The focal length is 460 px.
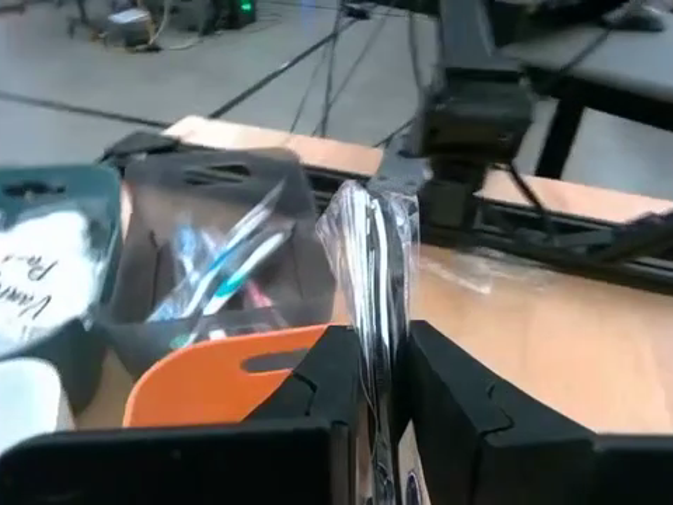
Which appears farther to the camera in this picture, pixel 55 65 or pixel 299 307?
pixel 55 65

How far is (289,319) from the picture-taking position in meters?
0.249

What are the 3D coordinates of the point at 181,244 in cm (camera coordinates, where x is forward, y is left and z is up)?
(38.0, 12.9, 0.6)

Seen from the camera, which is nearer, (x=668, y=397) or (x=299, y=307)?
(x=299, y=307)

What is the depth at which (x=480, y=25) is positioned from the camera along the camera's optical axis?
413 mm

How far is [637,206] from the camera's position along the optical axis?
474 millimetres

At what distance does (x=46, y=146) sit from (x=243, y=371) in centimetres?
270.8

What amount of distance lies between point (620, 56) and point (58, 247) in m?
0.777

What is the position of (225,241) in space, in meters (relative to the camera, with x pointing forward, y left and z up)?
(0.366, 0.089, 0.008)

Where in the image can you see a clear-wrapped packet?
[370,274]

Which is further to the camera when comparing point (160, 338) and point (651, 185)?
point (651, 185)

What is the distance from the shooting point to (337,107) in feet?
9.328

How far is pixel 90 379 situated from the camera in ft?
0.902

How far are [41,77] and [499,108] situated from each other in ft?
12.344

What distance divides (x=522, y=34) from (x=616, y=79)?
7.19 inches

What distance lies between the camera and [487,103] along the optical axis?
0.349 metres

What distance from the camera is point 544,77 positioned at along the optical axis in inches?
25.89

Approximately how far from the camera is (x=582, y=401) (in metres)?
0.290
